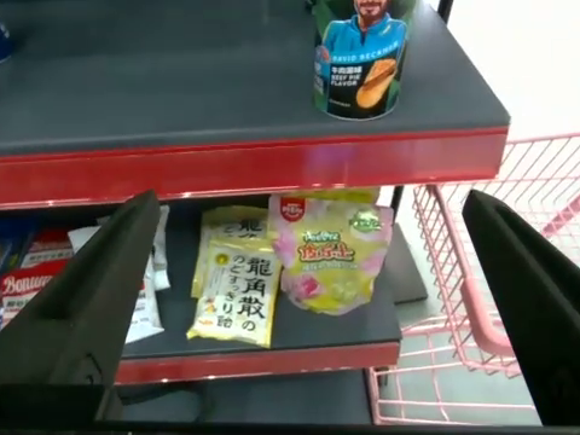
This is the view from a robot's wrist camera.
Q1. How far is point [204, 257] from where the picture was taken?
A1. 70.9 centimetres

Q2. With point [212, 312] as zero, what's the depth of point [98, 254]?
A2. -55.4 centimetres

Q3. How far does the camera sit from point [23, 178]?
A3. 27.9 centimetres

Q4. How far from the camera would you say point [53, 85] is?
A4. 34.0 centimetres

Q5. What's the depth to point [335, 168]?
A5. 29.6 centimetres

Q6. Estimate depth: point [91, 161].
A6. 27.6 centimetres

